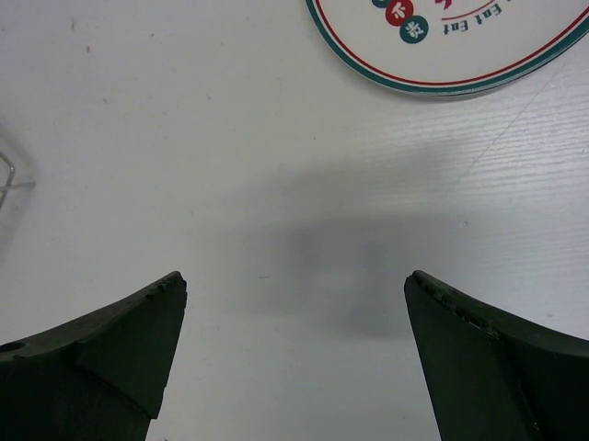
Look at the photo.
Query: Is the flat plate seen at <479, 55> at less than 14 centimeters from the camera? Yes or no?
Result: no
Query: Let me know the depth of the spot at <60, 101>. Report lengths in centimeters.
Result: Somewhere near 33.1 centimeters.
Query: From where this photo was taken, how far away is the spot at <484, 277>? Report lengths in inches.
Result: The depth is 9.1 inches.
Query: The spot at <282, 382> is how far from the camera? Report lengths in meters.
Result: Roughly 0.293 meters from the viewpoint.
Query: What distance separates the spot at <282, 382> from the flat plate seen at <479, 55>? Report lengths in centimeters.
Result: ~26.8 centimeters
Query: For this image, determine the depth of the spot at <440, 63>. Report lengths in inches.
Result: Approximately 8.2 inches.
